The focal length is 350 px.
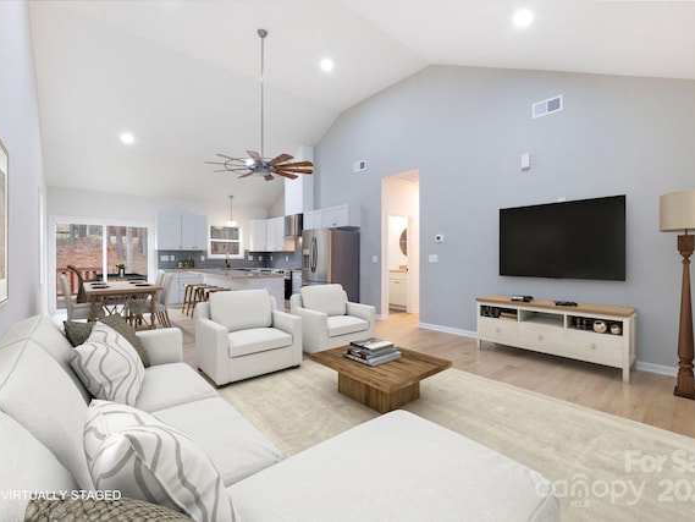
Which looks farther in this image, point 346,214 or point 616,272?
point 346,214

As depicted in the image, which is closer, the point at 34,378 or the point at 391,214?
the point at 34,378

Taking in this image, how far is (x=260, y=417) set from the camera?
2.52 m

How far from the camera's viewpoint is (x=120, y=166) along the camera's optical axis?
7094mm

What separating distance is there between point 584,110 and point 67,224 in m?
9.27

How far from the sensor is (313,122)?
7.13 meters

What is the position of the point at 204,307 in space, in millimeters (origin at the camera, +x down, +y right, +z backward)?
(454, -1396, -3451)

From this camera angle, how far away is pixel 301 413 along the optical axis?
256 centimetres

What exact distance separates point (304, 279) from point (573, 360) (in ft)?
15.3

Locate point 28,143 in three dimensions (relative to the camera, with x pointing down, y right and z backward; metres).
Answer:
(-1.10, -2.97, -3.35)

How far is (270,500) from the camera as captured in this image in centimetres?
106

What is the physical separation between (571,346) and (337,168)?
5236 millimetres

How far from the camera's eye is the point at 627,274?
11.2 feet

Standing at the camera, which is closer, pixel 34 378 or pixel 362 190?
pixel 34 378

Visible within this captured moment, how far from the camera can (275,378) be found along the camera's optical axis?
10.7 ft

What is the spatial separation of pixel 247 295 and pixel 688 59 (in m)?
4.45

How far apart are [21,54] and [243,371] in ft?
10.3

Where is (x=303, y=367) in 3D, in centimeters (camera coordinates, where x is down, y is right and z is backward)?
(108, -44, -355)

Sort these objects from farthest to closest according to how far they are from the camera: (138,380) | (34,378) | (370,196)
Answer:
1. (370,196)
2. (138,380)
3. (34,378)

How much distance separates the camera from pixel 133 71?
5.26m

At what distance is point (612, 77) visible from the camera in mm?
3470

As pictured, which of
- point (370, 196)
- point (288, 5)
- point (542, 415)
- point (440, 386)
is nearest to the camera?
point (542, 415)

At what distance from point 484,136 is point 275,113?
3940 millimetres
